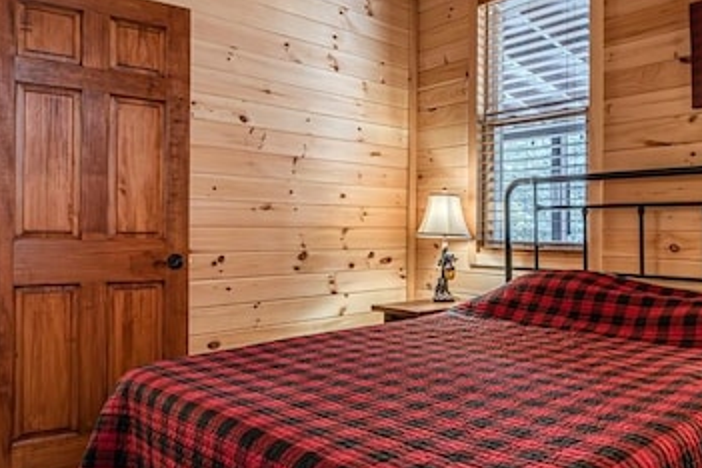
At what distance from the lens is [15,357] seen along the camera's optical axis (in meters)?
2.64

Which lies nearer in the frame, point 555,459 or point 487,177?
point 555,459

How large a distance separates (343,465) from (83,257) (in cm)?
194

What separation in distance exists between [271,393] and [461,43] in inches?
109

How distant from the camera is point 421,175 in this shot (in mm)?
4046

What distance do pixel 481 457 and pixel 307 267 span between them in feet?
8.08

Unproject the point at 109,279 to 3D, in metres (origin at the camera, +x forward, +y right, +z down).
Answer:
(2.84, -1.03, 0.19)

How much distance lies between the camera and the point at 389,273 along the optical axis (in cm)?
401

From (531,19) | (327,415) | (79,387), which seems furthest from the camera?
(531,19)

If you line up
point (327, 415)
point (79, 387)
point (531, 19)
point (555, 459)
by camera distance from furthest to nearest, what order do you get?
1. point (531, 19)
2. point (79, 387)
3. point (327, 415)
4. point (555, 459)

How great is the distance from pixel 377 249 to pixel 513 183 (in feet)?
3.21

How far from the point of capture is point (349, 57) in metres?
3.76

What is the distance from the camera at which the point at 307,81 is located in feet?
11.7

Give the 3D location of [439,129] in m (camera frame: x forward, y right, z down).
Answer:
(3.91, 0.55, -0.65)

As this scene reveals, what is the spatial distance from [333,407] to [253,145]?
205 cm

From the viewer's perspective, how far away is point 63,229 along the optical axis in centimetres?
274

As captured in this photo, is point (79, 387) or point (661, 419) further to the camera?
point (79, 387)

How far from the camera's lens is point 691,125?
2722 mm

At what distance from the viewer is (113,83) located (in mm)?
2840

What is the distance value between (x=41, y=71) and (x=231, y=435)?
1.91 m

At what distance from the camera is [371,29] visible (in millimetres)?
3862

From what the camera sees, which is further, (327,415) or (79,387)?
(79,387)

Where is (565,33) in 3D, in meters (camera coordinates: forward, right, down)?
(3.26, 1.13, -1.06)
